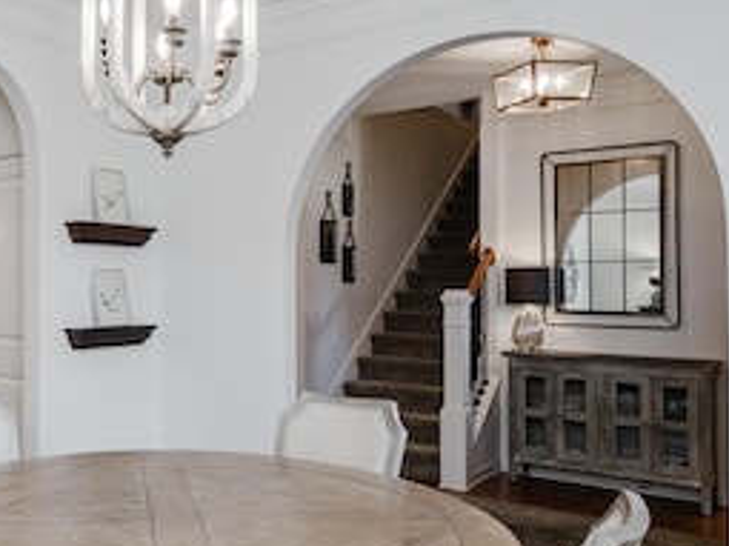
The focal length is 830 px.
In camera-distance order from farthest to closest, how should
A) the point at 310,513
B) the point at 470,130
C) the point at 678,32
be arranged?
the point at 470,130 > the point at 678,32 > the point at 310,513

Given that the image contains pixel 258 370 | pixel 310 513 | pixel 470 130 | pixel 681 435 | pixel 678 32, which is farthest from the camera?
pixel 470 130

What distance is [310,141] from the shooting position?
395cm

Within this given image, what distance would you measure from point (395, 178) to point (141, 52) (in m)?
5.57

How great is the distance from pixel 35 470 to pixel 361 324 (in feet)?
15.4

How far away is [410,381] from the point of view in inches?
259

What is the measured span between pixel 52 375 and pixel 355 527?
7.41 ft

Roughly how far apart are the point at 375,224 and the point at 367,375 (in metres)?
1.25

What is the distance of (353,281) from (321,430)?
3862 mm

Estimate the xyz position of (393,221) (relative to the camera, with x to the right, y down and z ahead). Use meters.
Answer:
(0.18, -0.43, 7.38)

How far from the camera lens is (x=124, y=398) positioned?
4.06 meters

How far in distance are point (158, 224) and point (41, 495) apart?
251cm

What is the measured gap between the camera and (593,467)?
18.2 feet

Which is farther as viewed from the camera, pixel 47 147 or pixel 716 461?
pixel 716 461

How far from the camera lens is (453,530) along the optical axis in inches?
75.7

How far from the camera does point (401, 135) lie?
24.7 ft

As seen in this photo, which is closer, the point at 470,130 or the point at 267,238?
the point at 267,238

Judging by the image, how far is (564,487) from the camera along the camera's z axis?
226 inches

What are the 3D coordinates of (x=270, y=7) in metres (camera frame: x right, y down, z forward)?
(-0.47, -1.26, 4.01)

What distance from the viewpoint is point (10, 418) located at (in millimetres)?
2532

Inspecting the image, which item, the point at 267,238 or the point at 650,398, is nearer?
the point at 267,238

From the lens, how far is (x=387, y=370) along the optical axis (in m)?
6.71

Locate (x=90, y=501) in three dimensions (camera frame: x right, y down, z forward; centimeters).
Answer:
(-67, 57, 193)
